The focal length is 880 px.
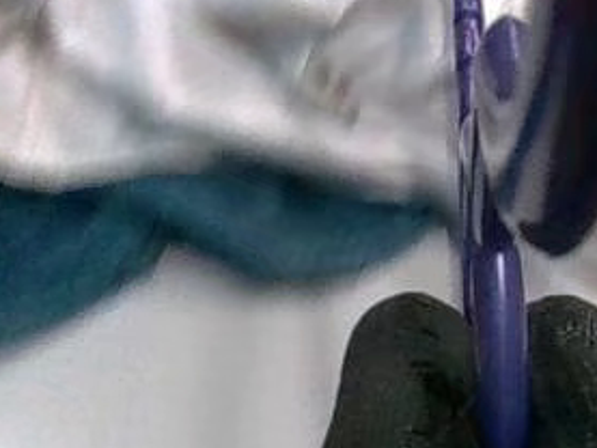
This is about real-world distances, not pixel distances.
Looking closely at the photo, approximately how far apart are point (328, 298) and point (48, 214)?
0.112 metres

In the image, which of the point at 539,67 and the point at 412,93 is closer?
the point at 539,67

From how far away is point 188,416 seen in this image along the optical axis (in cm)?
28.8

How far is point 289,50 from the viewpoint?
15.45 inches

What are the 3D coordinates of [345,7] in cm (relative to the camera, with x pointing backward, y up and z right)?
(-37.3, 9.1, 2.1)

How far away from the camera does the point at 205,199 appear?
352 mm

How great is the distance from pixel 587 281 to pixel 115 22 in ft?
0.712

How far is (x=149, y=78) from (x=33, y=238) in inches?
3.10

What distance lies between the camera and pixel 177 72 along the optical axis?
1.223ft

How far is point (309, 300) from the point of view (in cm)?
33.2

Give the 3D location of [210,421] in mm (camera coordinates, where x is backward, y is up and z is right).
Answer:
(-286, -64, -28)

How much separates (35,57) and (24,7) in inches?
0.75

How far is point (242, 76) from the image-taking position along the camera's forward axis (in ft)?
1.274

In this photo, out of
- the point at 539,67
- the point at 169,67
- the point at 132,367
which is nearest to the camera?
the point at 539,67

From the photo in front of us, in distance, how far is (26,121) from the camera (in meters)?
0.351

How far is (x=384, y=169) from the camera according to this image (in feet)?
1.217

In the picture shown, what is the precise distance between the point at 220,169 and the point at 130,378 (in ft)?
0.359

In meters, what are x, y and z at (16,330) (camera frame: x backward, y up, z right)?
(-0.309, -0.037, -0.094)

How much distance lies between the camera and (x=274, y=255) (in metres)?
0.334

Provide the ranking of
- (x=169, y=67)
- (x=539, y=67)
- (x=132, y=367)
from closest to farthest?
(x=539, y=67) → (x=132, y=367) → (x=169, y=67)

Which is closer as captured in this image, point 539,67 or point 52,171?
point 539,67

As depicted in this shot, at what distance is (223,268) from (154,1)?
0.387 ft
